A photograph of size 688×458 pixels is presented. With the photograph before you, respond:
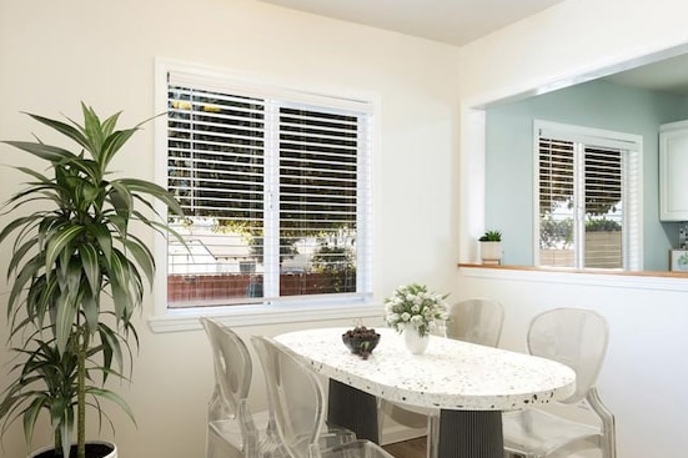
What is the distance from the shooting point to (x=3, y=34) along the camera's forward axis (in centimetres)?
280

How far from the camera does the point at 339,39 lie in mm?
3720

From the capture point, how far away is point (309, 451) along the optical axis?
5.78 ft

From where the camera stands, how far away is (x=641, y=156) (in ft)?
17.1

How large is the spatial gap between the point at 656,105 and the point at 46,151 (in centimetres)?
511

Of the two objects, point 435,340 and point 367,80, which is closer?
point 435,340

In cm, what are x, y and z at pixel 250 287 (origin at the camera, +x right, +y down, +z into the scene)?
(-55, 35, 345)

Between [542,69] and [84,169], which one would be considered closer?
[84,169]

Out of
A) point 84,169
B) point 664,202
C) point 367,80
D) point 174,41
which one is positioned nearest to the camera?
point 84,169

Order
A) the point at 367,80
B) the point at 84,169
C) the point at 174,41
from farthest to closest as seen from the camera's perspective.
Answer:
the point at 367,80, the point at 174,41, the point at 84,169

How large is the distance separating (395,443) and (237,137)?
220 cm

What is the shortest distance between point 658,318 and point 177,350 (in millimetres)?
2499

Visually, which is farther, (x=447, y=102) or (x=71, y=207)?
(x=447, y=102)

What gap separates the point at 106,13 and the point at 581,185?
12.3 ft

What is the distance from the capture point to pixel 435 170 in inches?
160

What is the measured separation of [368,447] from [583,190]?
3.55 metres

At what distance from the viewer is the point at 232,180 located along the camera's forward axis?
338cm

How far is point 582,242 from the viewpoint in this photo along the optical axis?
4.85 meters

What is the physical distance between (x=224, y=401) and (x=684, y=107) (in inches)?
202

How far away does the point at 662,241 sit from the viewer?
5330 millimetres

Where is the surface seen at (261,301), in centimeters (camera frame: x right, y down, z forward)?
(-49, 43, 347)

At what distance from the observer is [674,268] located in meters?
5.31

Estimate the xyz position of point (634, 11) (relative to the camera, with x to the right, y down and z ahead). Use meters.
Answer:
(1.51, -1.12, 3.00)
